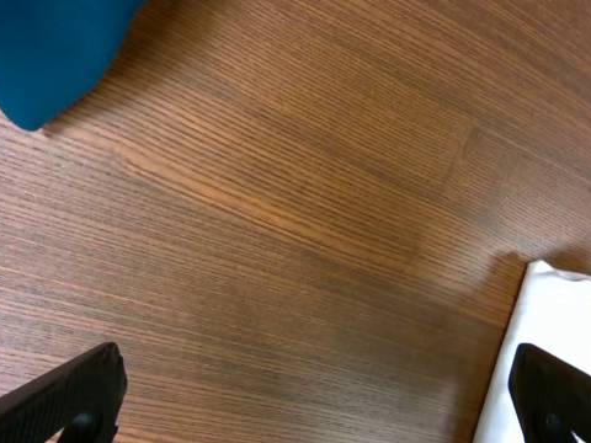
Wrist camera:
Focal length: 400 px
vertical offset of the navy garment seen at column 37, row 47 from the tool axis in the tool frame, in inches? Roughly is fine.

3 inches up relative to the gripper axis.

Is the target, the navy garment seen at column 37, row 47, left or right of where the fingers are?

That's left.

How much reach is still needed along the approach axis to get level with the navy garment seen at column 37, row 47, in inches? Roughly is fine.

The navy garment seen at column 37, row 47 is 3 inches ahead.

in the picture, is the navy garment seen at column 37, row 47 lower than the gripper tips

No.

